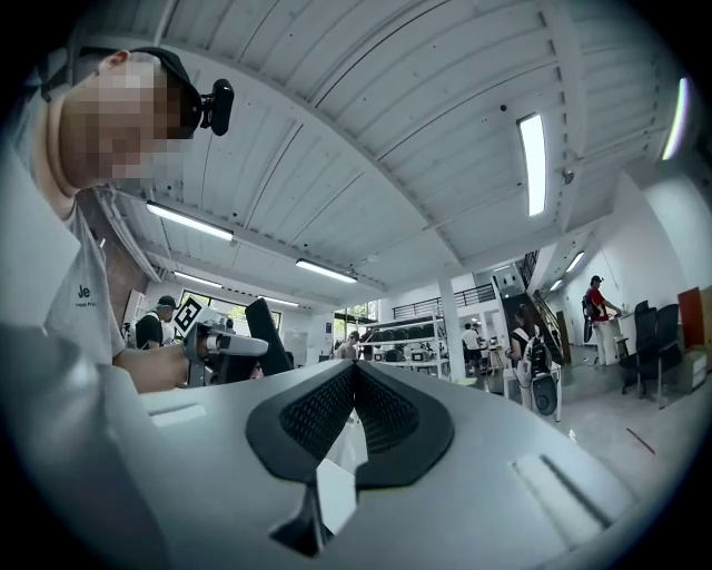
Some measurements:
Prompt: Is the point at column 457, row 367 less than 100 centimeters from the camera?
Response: Nope.

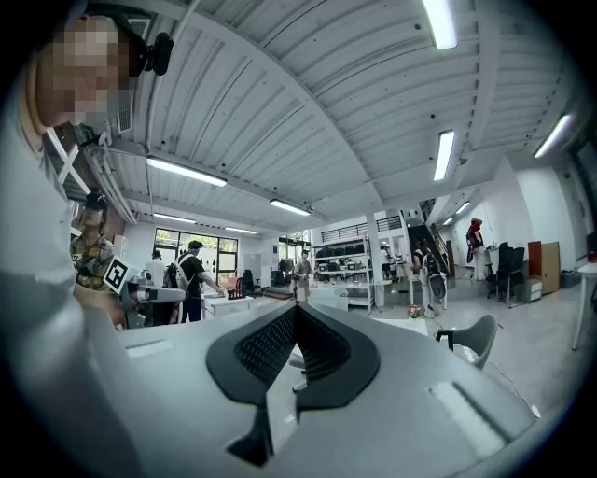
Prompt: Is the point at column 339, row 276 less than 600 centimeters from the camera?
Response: Yep.

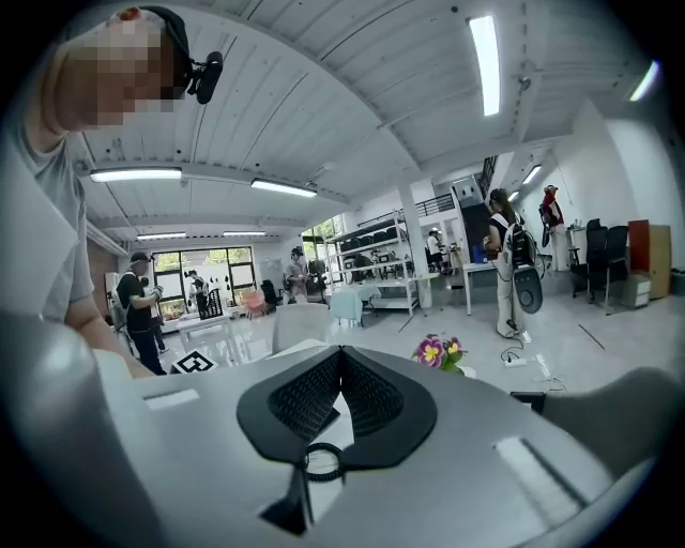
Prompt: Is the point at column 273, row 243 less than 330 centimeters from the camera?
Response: Nope.

